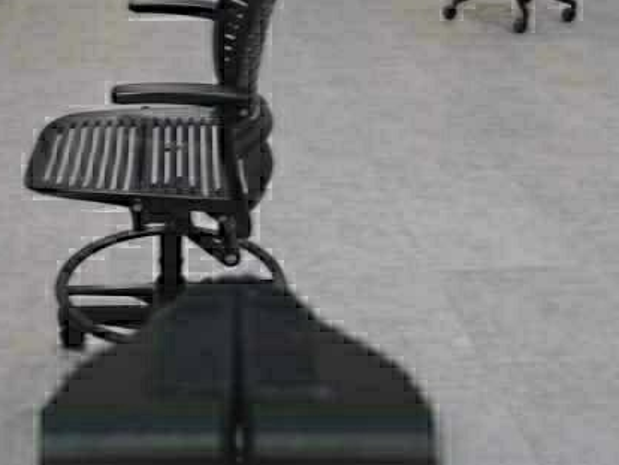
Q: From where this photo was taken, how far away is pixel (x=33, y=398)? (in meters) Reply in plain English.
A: The z-distance from the camera to pixel (x=33, y=398) is 2.009 m.
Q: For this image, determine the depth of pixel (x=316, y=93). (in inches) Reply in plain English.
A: The estimated depth of pixel (x=316, y=93) from the camera is 143.6 in.
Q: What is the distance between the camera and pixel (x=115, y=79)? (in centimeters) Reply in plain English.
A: Pixel (x=115, y=79) is at a depth of 367.1 cm.
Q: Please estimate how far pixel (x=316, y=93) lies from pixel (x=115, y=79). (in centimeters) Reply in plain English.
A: The estimated distance from pixel (x=115, y=79) to pixel (x=316, y=93) is 74.3 cm.
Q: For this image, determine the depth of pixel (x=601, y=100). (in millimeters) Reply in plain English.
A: The camera is separated from pixel (x=601, y=100) by 3697 mm.
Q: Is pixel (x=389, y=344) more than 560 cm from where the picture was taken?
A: No
